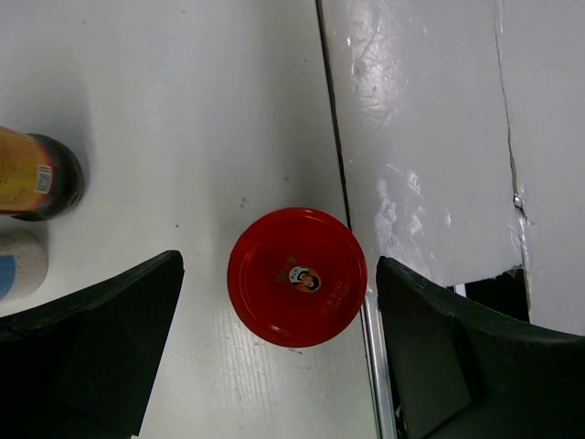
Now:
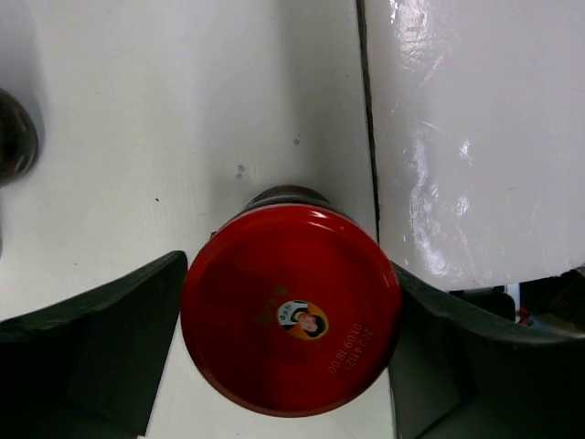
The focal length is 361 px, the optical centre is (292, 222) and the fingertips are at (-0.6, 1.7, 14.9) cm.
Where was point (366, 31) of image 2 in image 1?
[334, 98]
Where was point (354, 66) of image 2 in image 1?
[327, 123]
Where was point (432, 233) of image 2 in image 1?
[393, 246]
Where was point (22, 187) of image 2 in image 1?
[70, 218]
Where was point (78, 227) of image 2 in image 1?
[112, 249]
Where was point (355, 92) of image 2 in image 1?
[329, 141]
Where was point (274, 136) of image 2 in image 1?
[269, 175]
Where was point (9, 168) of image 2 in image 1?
[64, 202]
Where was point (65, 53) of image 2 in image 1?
[109, 114]
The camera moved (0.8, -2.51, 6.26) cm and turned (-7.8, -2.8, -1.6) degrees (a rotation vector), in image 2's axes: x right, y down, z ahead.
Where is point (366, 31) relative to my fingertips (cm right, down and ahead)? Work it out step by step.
In image 1: (334, 98)
Lens distortion: small
Corrected for the turn = (334, 98) rotated by (7.8, 2.8, 1.6) degrees = (359, 40)
Disparity in y = 40 - 31 = 9 px, too small to triangulate
Depth ≈ 21.5 cm
Right of the camera = (x - centre x) × depth / focal length = (366 - 292) × 21.5 / 361 = 4.4 cm
Down from the camera = (y - centre y) × depth / focal length = (31 - 222) × 21.5 / 361 = -11.4 cm
From the fingertips = (right, down, depth) - fingertips = (4.4, -11.4, 21.5) - (-0.6, 1.7, 14.9) = (5.0, -13.1, 6.6) cm
If I closed now, would that point be between the fingertips? no
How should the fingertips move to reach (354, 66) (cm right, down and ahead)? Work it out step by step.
In image 1: (327, 123)
Lens distortion: small
Corrected for the turn = (327, 123) rotated by (7.8, 2.8, 1.6) degrees = (351, 68)
Disparity in x = 351 - 354 = -3 px, too small to triangulate
Depth ≈ 21.9 cm
Right of the camera = (x - centre x) × depth / focal length = (354 - 292) × 21.9 / 361 = 3.8 cm
Down from the camera = (y - centre y) × depth / focal length = (66 - 222) × 21.9 / 361 = -9.5 cm
From the fingertips = (right, down, depth) - fingertips = (3.8, -9.5, 21.9) - (-0.6, 1.7, 14.9) = (4.4, -11.2, 7.0) cm
If I closed now, would that point be between the fingertips? no
